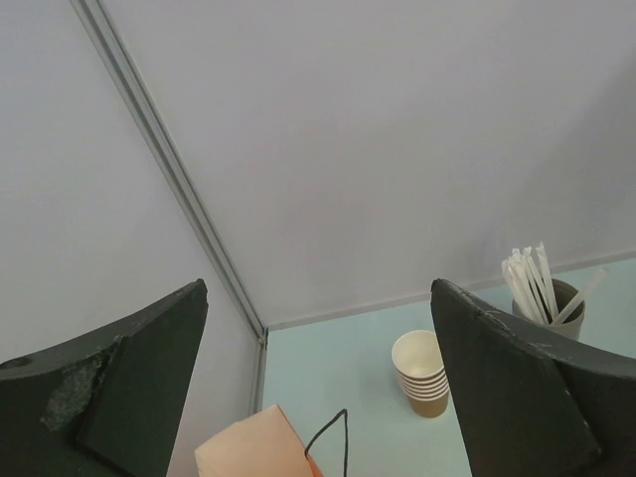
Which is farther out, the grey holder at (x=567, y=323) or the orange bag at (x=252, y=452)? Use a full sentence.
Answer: As for the grey holder at (x=567, y=323) and the orange bag at (x=252, y=452), the farther away is the grey holder.
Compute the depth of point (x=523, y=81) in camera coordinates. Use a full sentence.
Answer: The scene depth at point (x=523, y=81) is 642 millimetres.
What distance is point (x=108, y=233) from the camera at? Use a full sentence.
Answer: The camera sees point (x=108, y=233) at a depth of 511 millimetres.
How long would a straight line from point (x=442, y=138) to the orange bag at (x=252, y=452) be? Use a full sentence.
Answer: The distance of point (x=442, y=138) from the orange bag at (x=252, y=452) is about 587 millimetres.
